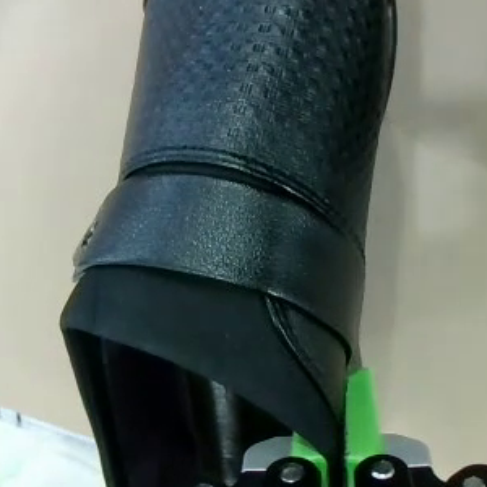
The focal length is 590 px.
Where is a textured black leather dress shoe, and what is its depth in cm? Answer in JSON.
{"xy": [216, 304], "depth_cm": 11.2}
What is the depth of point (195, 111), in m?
0.126
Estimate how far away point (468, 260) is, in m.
0.259
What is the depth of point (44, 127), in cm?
29.5
